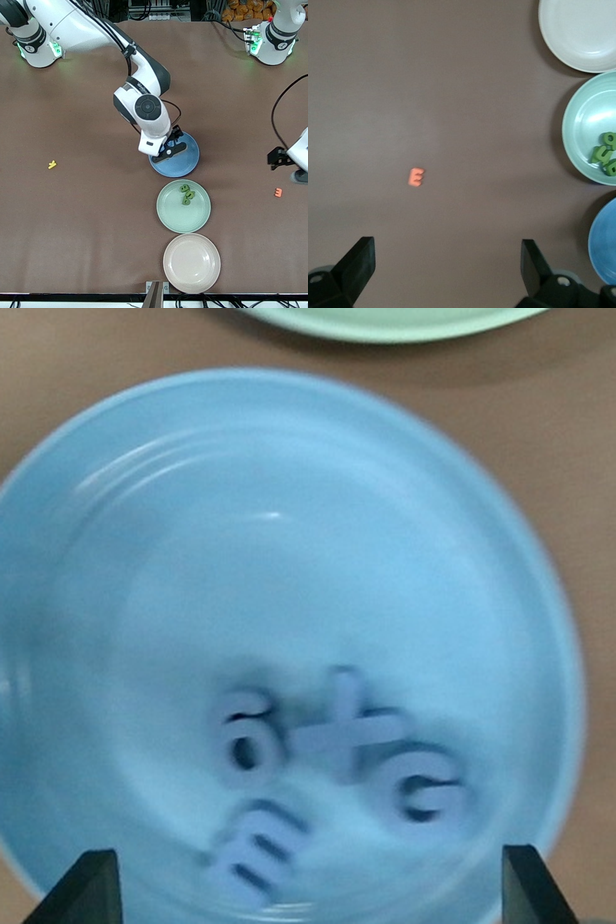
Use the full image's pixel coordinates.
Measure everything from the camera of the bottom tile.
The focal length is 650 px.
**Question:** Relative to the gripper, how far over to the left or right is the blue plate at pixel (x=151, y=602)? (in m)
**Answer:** Close to 0.058 meters left.

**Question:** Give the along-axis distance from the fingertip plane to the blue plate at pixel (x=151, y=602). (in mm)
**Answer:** Something like 66 millimeters.

